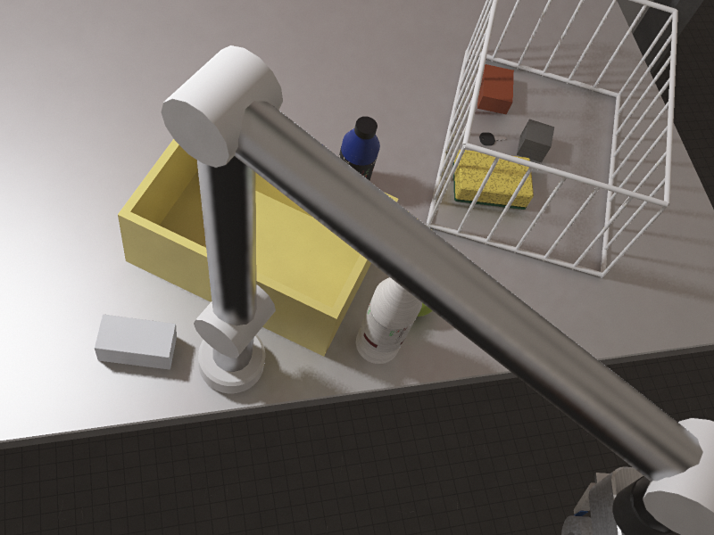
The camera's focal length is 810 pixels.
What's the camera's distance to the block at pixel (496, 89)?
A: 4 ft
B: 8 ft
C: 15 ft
A
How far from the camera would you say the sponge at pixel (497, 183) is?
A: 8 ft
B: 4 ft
B
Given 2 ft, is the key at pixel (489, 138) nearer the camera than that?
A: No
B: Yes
A
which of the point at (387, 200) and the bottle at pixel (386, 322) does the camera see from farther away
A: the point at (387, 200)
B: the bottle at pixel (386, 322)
B
